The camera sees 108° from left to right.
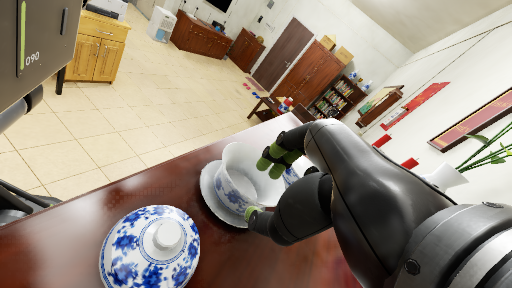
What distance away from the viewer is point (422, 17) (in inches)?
118.83

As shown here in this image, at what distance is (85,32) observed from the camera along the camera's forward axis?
5.029 ft

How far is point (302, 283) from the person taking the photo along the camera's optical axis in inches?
9.72

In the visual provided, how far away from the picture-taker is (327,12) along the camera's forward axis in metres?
4.838

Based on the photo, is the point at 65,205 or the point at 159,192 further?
the point at 159,192

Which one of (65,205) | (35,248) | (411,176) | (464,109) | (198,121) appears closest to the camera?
(411,176)

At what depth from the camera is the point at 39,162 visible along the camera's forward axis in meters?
1.214

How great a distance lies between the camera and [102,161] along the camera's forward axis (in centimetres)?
145.7

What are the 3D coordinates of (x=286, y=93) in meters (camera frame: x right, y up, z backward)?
(0.850, 1.408, -5.248)

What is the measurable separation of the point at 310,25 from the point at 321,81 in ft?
5.331

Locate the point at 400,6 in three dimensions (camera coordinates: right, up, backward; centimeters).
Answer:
(246.8, 234.8, -321.5)

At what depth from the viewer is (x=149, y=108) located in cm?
217.8

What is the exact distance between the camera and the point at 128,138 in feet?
5.699

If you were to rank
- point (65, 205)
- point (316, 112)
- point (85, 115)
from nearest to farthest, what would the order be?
point (65, 205) < point (85, 115) < point (316, 112)

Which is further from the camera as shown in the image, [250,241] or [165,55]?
[165,55]

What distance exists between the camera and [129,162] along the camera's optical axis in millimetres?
1586

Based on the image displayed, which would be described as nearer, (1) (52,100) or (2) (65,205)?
(2) (65,205)

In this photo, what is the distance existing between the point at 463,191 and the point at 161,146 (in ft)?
6.886

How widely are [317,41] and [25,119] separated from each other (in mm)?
5121

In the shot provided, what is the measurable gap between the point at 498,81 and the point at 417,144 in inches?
18.81

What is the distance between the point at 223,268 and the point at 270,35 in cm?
631.6

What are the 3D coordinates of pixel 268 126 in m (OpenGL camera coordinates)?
(0.036, 0.051, -0.548)

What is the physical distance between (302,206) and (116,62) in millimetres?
2460
